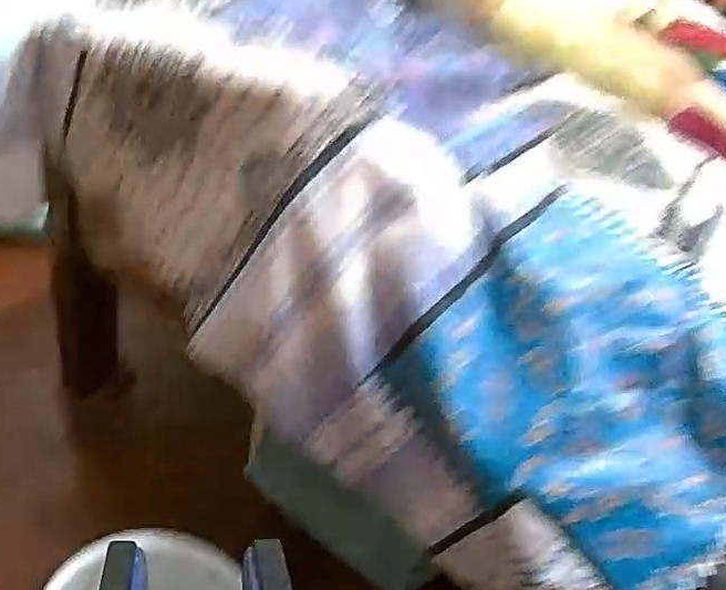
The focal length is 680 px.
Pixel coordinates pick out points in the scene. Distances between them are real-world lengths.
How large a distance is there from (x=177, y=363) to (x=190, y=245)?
44.0cm

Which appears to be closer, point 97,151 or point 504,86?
point 97,151

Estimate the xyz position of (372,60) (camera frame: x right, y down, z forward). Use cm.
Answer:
(1.3, -17.4, 48.8)

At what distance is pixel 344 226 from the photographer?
40.7cm

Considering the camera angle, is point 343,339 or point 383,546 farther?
point 383,546

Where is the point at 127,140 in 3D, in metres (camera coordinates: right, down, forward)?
(-0.168, -0.118, 0.472)

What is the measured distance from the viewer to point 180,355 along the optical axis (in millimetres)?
877

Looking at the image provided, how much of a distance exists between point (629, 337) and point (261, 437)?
0.448 m

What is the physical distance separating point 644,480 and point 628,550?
1.74 inches

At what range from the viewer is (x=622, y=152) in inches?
23.12

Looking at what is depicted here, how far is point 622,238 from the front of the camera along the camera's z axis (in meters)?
0.471

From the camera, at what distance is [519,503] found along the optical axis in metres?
0.391

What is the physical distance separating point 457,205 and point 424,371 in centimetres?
10.5

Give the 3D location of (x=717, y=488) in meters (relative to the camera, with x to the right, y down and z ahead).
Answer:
(0.244, 0.115, 0.397)

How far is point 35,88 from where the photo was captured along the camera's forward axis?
0.483m

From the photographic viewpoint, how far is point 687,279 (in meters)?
0.458

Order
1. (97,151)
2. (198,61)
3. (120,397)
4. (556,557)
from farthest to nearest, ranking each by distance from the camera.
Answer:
(120,397)
(97,151)
(198,61)
(556,557)

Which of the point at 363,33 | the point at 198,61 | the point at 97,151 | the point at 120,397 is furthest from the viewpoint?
the point at 120,397

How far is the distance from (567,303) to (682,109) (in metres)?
0.426

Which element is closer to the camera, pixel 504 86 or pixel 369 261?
pixel 369 261

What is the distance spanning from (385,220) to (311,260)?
0.167 ft

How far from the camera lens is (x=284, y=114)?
1.352 feet

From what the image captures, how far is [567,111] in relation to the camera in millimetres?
620
